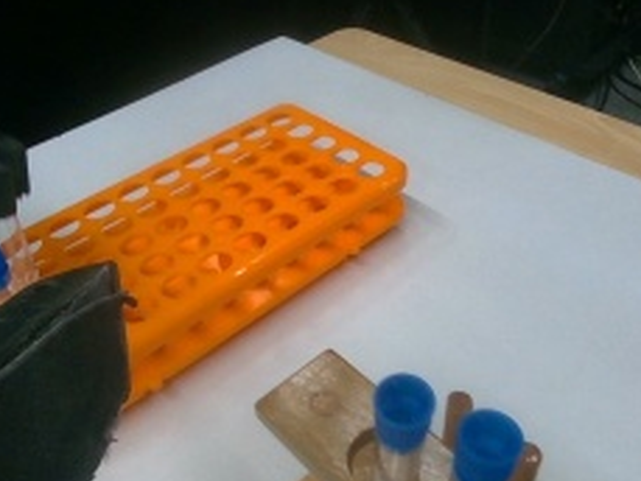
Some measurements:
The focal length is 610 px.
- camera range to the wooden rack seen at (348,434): 19.4 centimetres
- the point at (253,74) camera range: 58.7 centimetres
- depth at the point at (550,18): 151.9 centimetres
